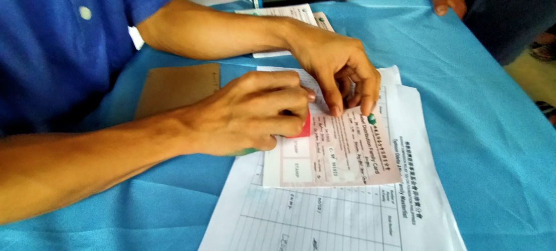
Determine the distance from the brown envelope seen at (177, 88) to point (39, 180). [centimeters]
21.2

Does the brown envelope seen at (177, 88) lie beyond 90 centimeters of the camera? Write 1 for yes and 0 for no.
0

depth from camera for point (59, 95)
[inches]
18.0

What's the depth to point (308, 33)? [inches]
19.6

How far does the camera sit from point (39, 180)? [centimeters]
31.5

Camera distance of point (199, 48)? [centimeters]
52.8

